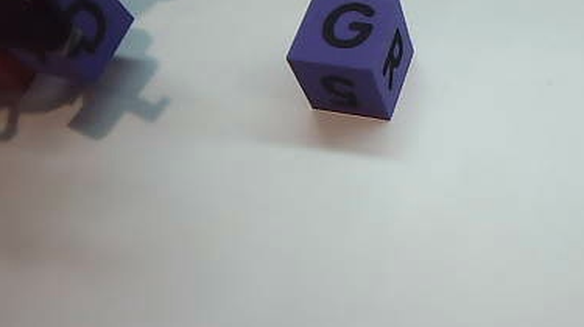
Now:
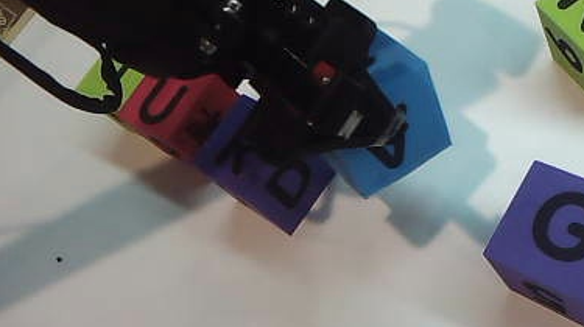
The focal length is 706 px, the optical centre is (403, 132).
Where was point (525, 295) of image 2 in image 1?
[324, 105]
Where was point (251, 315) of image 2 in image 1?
[76, 184]
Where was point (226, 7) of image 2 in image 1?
moved
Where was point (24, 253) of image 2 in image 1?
out of view
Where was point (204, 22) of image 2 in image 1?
moved
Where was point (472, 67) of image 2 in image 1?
out of view
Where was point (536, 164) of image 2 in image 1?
out of view
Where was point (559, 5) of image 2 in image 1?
out of view
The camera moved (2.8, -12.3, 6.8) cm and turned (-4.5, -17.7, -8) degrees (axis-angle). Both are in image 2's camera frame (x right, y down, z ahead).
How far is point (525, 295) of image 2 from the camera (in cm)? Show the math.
Same point in image 1: (324, 105)
Lens distortion: small
Corrected for the turn = (324, 105) rotated by (4.5, 17.7, 8) degrees = (553, 53)
Parallax in y = 53 − 295 = -242 px
Pixels from centre = 53 − 132 = -79 px
Depth = (focal length × move down − pixels from centre × move ahead) / parallax = (706 × (-12.3) − (-79) × 6.8) / (-242) = (-8683.8 − (-537.2)) / (-242) = -8146.6 / (-242) = 33.7 cm
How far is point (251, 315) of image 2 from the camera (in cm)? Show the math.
Same point in image 1: (76, 184)
Lens distortion: small
Corrected for the turn = (76, 184) rotated by (4.5, 17.7, 8) degrees = (314, 99)
Parallax in y = 99 − 315 = -216 px
Pixels from centre = 99 − 132 = -33 px
Depth = (focal length × move down − pixels from centre × move ahead) / parallax = (706 × (-12.3) − (-33) × 6.8) / (-216) = (-8683.8 − (-224.4)) / (-216) = -8459.4 / (-216) = 39.2 cm
